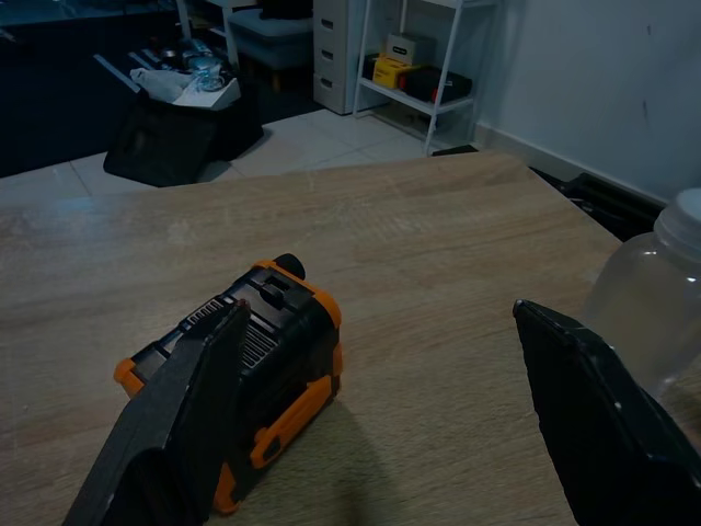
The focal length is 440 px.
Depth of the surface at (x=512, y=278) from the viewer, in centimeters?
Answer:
30.1
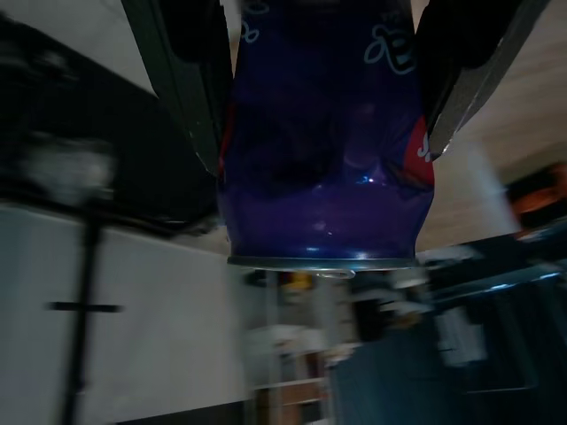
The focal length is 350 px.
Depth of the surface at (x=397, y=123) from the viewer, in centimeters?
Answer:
6.9
